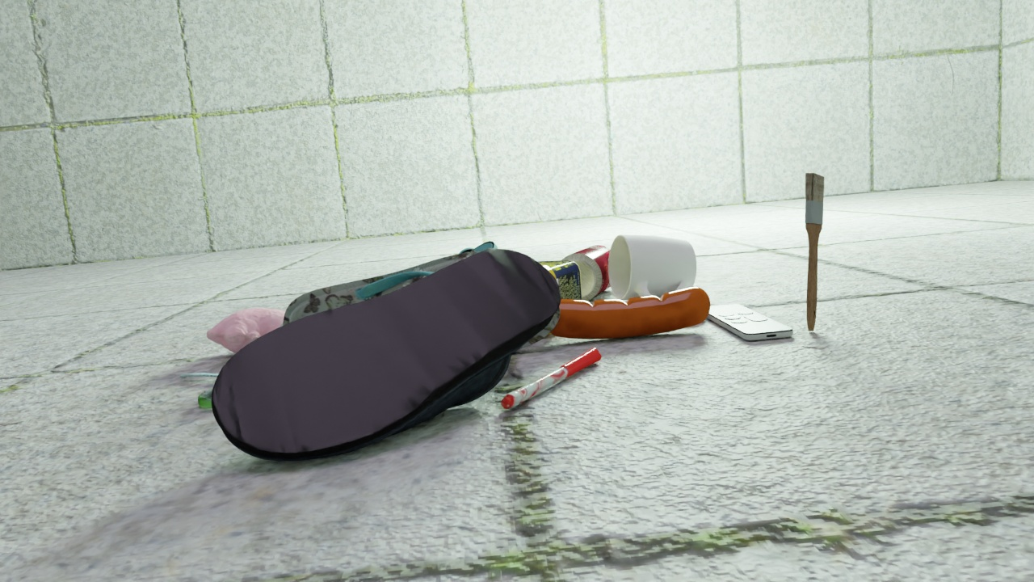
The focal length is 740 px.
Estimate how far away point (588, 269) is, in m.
0.959
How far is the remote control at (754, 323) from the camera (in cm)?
73.7
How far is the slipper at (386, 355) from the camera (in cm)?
54.2
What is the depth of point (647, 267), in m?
0.871
